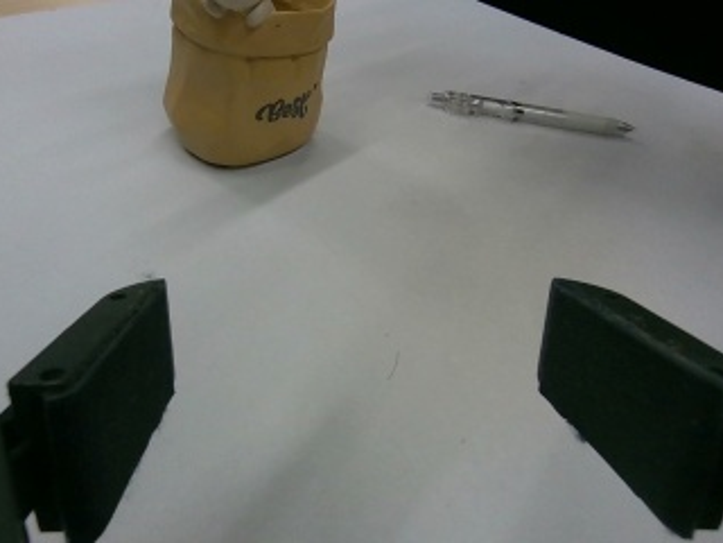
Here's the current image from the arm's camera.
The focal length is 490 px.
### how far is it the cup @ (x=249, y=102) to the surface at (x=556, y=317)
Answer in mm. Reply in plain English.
From the cup @ (x=249, y=102) to the surface at (x=556, y=317) it is 183 mm.

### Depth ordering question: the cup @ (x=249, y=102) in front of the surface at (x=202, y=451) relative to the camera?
Nope

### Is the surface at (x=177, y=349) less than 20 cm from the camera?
Yep

